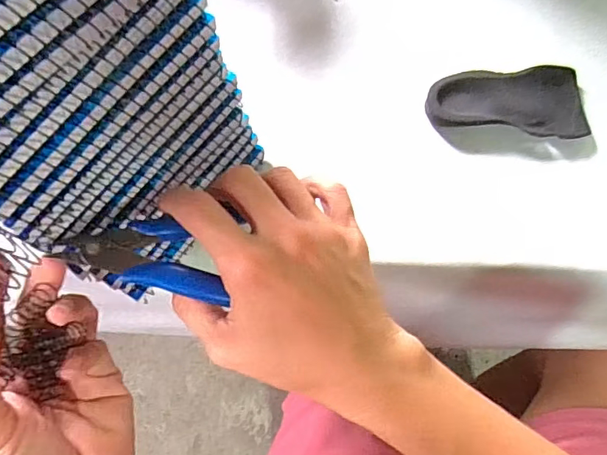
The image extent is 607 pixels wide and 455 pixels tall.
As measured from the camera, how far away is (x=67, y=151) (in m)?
0.20

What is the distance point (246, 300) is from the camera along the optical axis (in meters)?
0.20

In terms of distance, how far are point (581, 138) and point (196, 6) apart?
278mm

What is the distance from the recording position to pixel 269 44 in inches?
15.07

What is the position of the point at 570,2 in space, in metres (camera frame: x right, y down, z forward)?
(0.222, -0.187, 0.382)

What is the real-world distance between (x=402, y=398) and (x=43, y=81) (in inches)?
7.28

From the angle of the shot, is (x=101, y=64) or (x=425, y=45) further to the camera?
(x=425, y=45)

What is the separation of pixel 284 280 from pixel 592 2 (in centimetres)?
37.3

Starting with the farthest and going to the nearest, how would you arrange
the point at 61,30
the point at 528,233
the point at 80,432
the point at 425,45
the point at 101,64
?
the point at 425,45, the point at 528,233, the point at 80,432, the point at 101,64, the point at 61,30

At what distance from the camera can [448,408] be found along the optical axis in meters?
0.21

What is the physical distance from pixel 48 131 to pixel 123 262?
0.06m

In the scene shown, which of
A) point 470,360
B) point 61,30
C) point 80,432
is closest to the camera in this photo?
point 61,30

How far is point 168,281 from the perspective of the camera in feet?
0.74

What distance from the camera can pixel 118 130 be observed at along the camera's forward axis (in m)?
0.22

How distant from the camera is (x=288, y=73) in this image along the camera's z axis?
0.37 metres

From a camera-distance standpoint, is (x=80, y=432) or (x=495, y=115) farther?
(x=495, y=115)

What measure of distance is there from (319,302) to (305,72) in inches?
8.93

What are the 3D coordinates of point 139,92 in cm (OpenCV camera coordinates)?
(-7.0, -5.9, 22.0)

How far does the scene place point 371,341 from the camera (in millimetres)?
211

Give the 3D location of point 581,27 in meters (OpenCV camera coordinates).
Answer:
(0.224, -0.161, 0.367)

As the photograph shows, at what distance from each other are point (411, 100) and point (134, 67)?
0.21 meters

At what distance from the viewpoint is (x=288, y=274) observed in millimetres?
201
